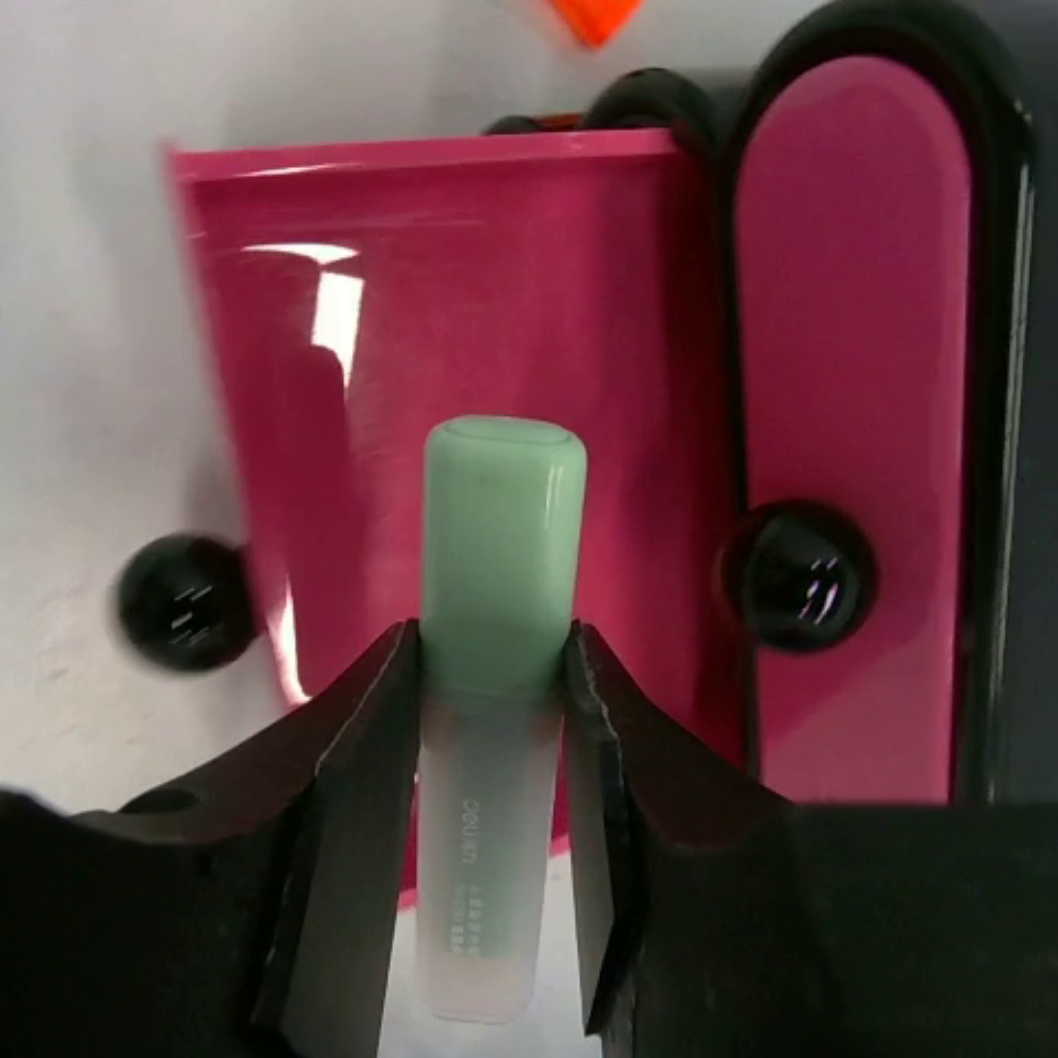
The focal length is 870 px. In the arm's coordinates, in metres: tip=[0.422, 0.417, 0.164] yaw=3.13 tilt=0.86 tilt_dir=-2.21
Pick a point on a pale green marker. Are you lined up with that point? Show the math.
Pale green marker: at (503, 662)
Going straight down, the gripper lands at: (493, 638)
Offset right in the image ≈ -0.007 m
Offset up in the image ≈ 0.002 m
Image right, in the arm's axes = (cos(yaw), sin(yaw)) = (cos(3.13), sin(3.13)) = (-1.000, 0.012)
Image up, in the arm's axes = (-sin(yaw), cos(yaw)) = (-0.012, -1.000)
Move = offset right × image right + offset up × image up = -0.007 × (-1.000, 0.012) + 0.002 × (-0.012, -1.000) = (0.007, -0.002) m
Target = tip + move = (0.422, 0.417) + (0.007, -0.002) = (0.429, 0.415) m
Distance to move = √(0.007² + (-0.002)²) = 0.007 m
Lined up (within 0.02 m)? 0.007 < 0.02, so yes
